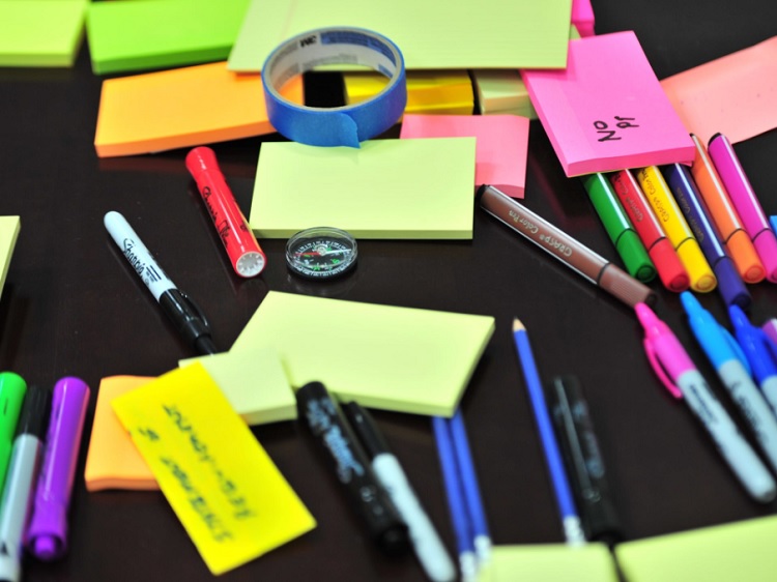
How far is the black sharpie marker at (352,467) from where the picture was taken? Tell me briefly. The camera is 68.4 cm from the black sharpie marker at (352,467).
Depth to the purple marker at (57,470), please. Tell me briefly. Roughly 69.5 cm from the viewpoint.
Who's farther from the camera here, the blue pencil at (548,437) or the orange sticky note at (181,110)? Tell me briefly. The orange sticky note is the farther one.
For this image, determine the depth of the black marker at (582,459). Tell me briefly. Approximately 68.6 cm.
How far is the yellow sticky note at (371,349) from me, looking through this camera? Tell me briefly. The yellow sticky note at (371,349) sits about 73.7 cm away.
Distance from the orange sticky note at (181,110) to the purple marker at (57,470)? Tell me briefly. approx 28.6 cm
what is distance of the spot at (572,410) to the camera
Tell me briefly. Around 70.5 cm.
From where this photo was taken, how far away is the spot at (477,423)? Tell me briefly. The spot at (477,423) sits about 72.0 cm away.
